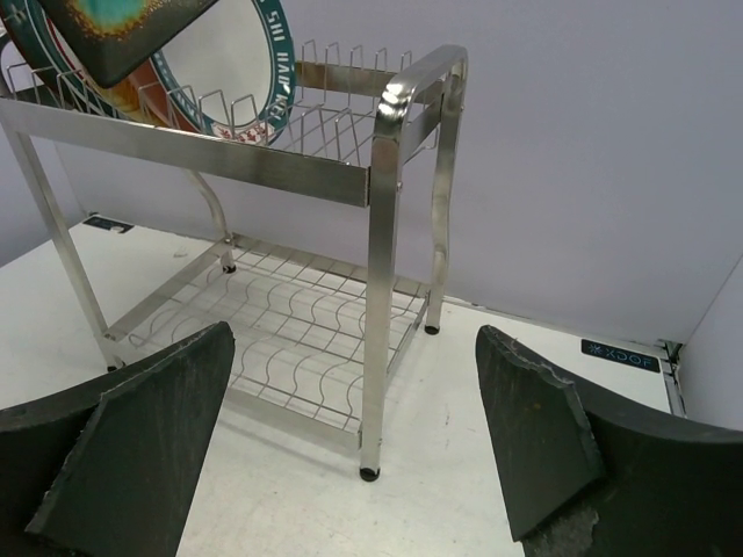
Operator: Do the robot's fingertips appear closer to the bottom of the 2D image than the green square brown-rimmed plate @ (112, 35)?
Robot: Yes.
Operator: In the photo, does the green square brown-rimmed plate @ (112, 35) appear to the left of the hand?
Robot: Yes.
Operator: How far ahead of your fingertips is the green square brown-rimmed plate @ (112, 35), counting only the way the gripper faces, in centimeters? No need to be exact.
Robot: Roughly 23cm.
